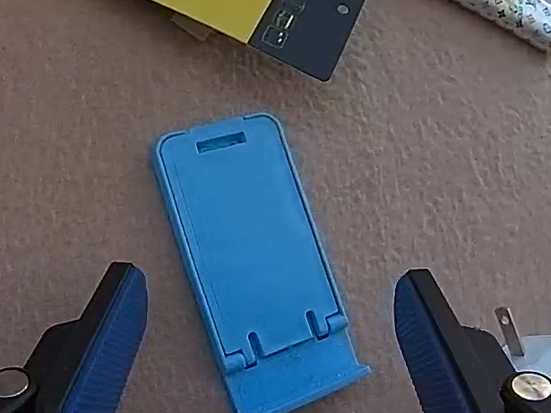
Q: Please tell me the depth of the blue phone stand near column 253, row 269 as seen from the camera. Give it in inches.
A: 5.4 inches.
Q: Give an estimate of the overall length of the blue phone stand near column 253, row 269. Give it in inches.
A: 3.1 inches.
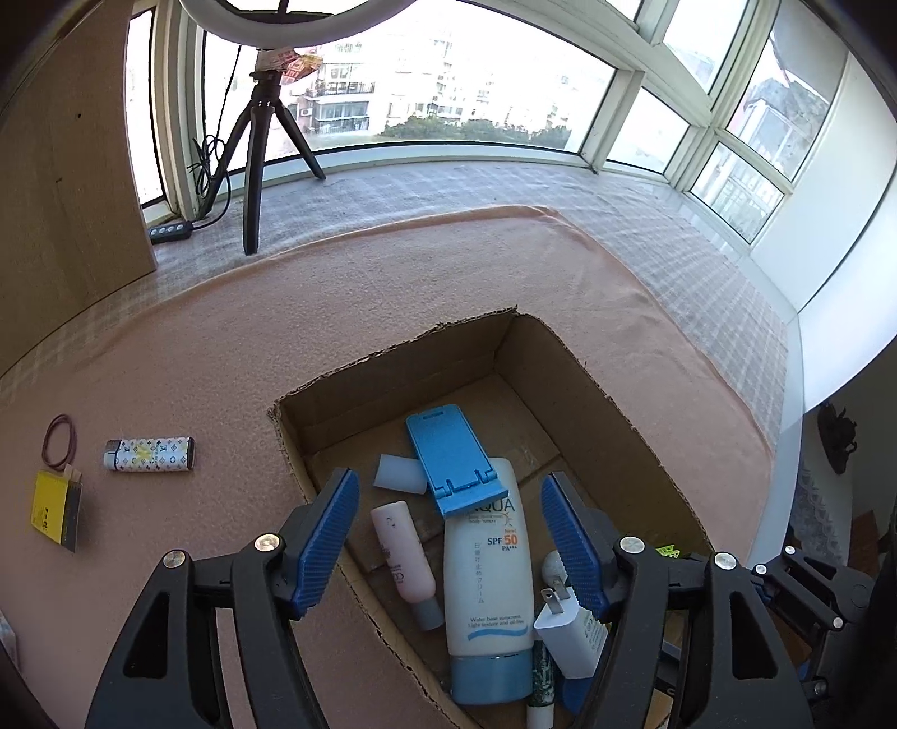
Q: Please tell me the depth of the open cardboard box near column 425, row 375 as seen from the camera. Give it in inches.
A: 8.4 inches.
